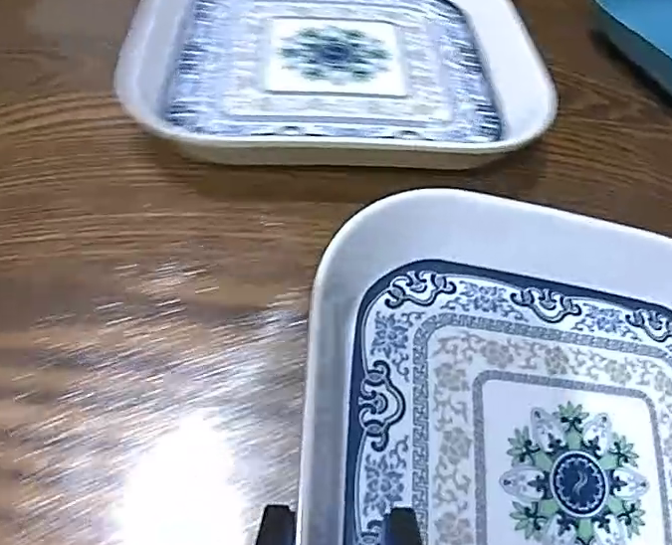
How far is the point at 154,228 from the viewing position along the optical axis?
179mm

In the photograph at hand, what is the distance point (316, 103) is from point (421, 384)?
0.116 metres

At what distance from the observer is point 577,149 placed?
22.1 centimetres

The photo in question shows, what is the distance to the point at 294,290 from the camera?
0.559 feet

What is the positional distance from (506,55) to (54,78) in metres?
0.180

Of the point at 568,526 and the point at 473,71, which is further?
the point at 473,71

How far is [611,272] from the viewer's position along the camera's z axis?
0.548ft

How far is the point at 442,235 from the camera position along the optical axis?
0.160 metres

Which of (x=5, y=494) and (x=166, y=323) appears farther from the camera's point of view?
(x=166, y=323)

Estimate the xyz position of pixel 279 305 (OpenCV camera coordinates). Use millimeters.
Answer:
(-16, 9, 167)

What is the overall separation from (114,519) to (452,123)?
0.552 feet

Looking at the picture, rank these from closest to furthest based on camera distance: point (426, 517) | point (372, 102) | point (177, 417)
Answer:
point (426, 517) < point (177, 417) < point (372, 102)

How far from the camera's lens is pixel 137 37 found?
20.6 cm

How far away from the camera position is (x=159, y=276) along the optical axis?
17.0 centimetres

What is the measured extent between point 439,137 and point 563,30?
0.428ft

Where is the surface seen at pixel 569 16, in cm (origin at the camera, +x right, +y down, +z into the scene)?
(12.1, -14.0, 28.8)

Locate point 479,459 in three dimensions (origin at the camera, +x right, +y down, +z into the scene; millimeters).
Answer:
(33, 43, 133)

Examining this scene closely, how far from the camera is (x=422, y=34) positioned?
0.247 m

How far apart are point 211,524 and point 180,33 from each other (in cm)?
19.0

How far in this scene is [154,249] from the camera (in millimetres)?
175

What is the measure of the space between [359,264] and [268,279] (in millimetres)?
32

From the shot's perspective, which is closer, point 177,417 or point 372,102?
point 177,417

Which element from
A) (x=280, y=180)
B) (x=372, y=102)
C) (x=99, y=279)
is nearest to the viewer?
(x=99, y=279)
